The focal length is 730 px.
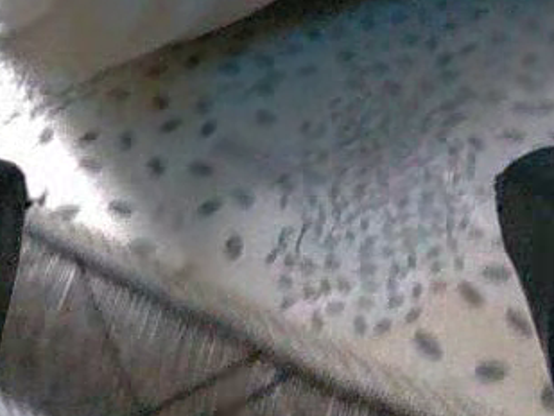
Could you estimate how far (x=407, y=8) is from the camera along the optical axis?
0.31 meters

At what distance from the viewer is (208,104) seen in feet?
0.86

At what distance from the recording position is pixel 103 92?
0.862ft

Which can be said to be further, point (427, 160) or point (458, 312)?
point (427, 160)

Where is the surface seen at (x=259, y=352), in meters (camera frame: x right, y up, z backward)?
(-0.005, -0.039, -0.203)

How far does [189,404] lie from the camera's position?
0.21m

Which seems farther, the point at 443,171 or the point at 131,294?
the point at 443,171

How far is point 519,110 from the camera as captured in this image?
27.4cm

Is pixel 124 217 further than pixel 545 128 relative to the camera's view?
No

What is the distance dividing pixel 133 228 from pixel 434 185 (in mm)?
99

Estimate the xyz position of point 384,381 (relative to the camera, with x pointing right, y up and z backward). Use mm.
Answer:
(27, -44, -198)

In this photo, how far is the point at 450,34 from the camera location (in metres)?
0.30

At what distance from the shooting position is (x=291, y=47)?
0.937 feet

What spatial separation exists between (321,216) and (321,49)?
8.5 centimetres

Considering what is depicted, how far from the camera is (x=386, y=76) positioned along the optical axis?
0.916 feet

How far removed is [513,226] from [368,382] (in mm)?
100

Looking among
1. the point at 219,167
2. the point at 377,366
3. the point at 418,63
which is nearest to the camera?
the point at 377,366

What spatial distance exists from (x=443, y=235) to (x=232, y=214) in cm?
6.5

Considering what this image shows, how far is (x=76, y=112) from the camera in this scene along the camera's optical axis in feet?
0.83

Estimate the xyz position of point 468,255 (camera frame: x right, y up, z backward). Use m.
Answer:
(0.057, -0.014, -0.227)

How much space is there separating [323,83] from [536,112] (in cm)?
7.8

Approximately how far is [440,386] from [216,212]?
82 mm

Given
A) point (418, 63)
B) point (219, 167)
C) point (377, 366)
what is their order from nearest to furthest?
point (377, 366) → point (219, 167) → point (418, 63)
